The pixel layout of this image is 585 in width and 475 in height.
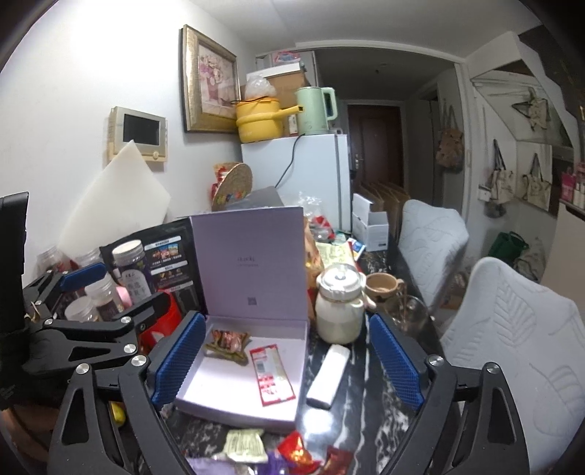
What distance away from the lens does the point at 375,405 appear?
29.0 cm

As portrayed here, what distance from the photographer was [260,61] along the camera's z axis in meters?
1.26

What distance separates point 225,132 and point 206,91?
0.24m

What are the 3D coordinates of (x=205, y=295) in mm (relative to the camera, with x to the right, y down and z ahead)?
(-178, 100, 457)

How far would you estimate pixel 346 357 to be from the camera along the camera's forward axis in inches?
15.07

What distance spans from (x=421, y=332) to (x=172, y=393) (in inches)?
20.16

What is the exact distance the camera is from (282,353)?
0.42 metres

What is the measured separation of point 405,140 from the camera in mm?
3062

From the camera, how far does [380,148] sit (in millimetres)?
3285

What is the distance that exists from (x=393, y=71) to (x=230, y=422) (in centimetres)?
273.9

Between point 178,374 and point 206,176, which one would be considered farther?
point 206,176

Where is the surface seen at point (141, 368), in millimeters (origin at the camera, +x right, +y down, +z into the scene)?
(-55, 44, 62)

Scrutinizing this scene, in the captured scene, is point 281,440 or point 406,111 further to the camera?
point 406,111

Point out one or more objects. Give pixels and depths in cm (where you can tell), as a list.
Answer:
- wall (73, 66)
- jars (126, 267): 29.9 cm
- box (252, 373): 38.2 cm

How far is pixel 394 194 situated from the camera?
1.14 m

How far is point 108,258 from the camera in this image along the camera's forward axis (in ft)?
1.22

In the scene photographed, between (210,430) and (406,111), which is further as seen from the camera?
(406,111)

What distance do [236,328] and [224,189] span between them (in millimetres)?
400
